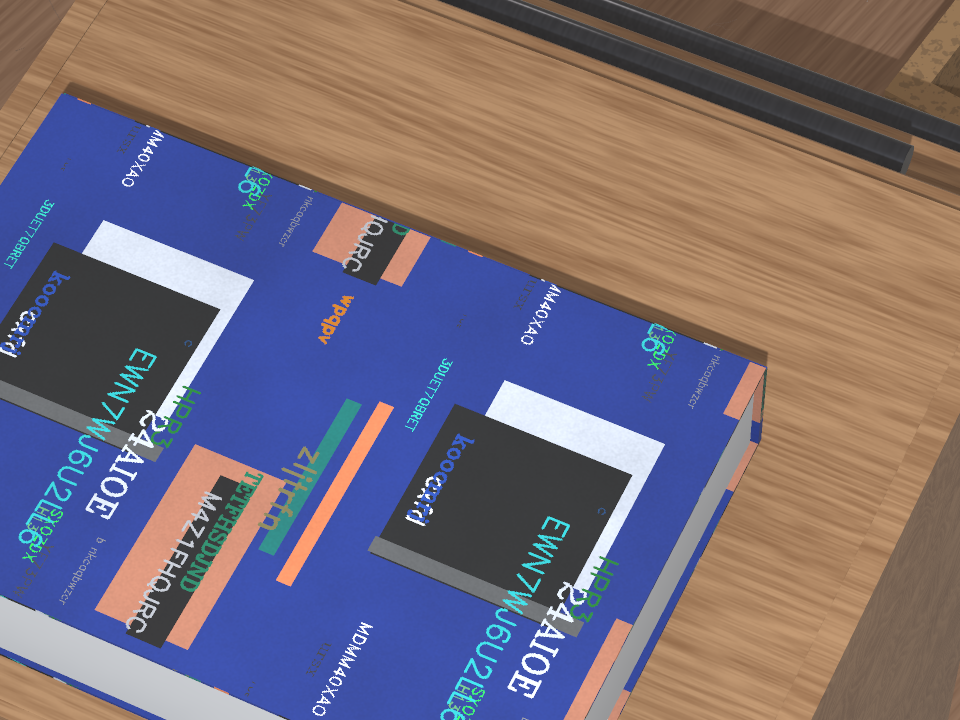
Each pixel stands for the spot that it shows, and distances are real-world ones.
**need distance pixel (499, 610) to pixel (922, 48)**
55.0 centimetres

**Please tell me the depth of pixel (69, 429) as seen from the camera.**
85.7 centimetres

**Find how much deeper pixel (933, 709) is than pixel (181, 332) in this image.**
23.0 centimetres

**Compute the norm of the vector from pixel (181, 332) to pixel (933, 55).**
52.3 centimetres

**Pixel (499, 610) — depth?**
82.8 centimetres

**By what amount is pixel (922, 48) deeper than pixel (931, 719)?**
21.9 centimetres

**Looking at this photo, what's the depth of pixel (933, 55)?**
132.3 centimetres

